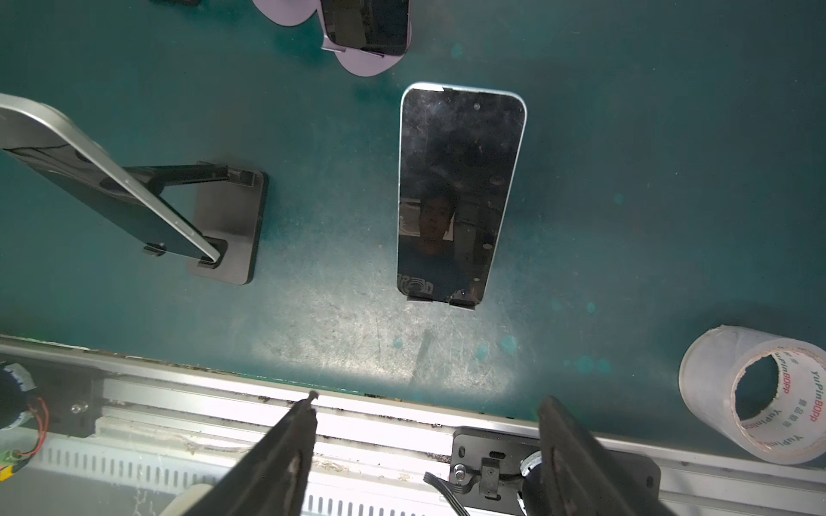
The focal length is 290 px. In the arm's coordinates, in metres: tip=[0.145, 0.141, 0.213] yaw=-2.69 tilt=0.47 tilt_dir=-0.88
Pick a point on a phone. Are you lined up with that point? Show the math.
Phone: pixel (463, 126)
Where the gripper would land: (448, 300)
Error right in the image: about 0.012 m
Error up in the image: about 0.115 m
Image right, in the arm's axes = (cos(yaw), sin(yaw)) = (cos(-2.69), sin(-2.69)) = (-0.900, -0.436)
Image up, in the arm's axes = (-sin(yaw), cos(yaw)) = (0.436, -0.900)
Move = error right * image right + error up * image up = 0.012 * (-0.900, -0.436) + 0.115 * (0.436, -0.900) = (0.039, -0.109) m
New position = tip + move = (0.145, 0.141) + (0.039, -0.109) = (0.184, 0.032) m
Length of the move = sqrt(0.039^2 + (-0.109)^2) = 0.116 m
Lined up (within 0.02 m)? 0.116 >= 0.02, so no
